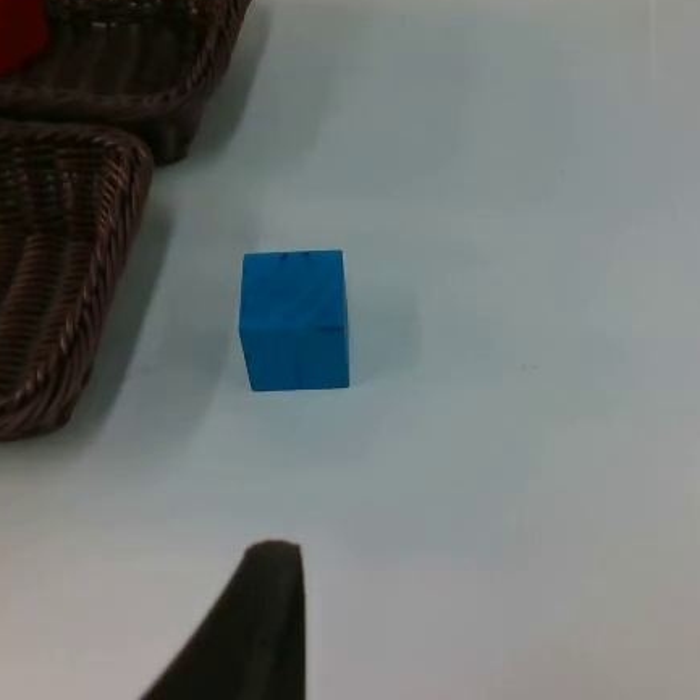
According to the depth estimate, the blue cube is 46 cm from the camera.
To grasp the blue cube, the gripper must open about 5 cm.
